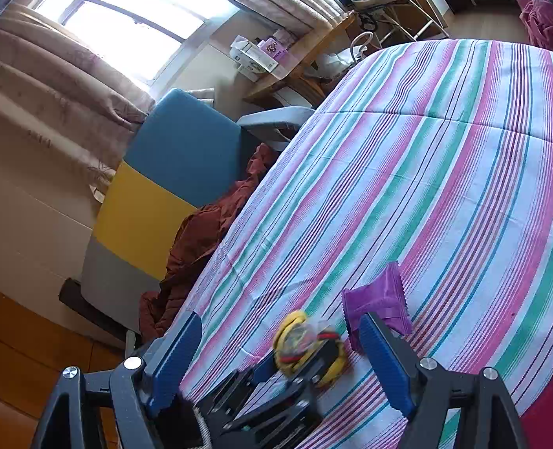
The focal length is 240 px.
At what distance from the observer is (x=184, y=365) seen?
0.09 m

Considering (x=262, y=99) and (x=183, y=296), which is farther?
(x=262, y=99)

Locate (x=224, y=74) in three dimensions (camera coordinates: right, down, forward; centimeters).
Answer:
(-28.0, -82.7, 111.5)

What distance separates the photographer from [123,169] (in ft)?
2.87

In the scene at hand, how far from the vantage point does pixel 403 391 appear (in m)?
0.06

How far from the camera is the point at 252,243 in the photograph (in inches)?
15.71

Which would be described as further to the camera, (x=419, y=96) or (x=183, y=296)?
(x=183, y=296)

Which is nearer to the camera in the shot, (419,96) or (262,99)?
(419,96)

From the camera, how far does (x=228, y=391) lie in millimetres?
184

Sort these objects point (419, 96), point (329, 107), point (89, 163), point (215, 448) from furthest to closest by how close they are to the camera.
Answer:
point (89, 163), point (329, 107), point (419, 96), point (215, 448)

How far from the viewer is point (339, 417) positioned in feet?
0.50

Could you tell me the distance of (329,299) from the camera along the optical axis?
23.3 cm

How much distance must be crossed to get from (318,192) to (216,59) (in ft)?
3.94

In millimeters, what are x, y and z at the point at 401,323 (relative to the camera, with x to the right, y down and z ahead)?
(89, 68, 142)

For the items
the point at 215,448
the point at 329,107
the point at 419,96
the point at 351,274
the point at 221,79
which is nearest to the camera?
the point at 215,448

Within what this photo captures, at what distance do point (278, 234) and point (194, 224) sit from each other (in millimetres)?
330

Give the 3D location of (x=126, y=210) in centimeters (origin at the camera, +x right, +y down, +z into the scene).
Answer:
(-64.8, -7.5, 90.2)

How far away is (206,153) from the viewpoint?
36.35 inches

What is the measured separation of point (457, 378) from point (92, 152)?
4.449ft

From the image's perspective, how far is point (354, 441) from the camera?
12.7cm

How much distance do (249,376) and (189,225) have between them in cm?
48.0

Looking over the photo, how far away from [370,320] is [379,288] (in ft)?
0.24

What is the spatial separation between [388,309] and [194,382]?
14.04 inches
